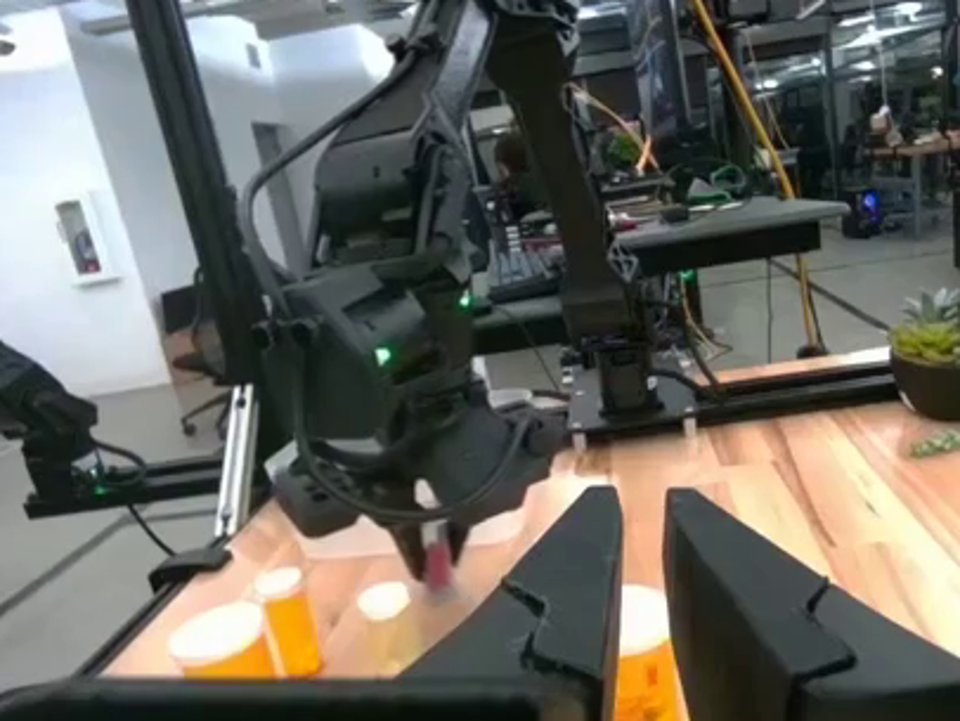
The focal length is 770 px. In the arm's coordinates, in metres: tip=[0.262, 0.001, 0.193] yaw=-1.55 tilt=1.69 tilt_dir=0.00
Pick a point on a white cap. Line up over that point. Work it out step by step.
White cap: pixel (221, 629)
Going straight down, the gripper lands: below the image
Offset right in the image ≈ -0.216 m
Offset up in the image ≈ 0.248 m
Image right, in the arm's axes = (cos(yaw), sin(yaw)) = (cos(-1.55), sin(-1.55)) = (0.021, -1.000)
Image up, in the arm's axes = (-sin(yaw), cos(yaw)) = (1.000, 0.021)
Move = offset right × image right + offset up × image up = -0.216 × (0.021, -1.000) + 0.248 × (1.000, 0.021) = (0.243, 0.221) m
New position = tip + move = (0.262, 0.001) + (0.243, 0.221) = (0.505, 0.222) m
Length of the move = √(0.243² + 0.221²) = 0.328 m
Lined up before moving (within 0.02 m)? 0.328 ≥ 0.02, so no
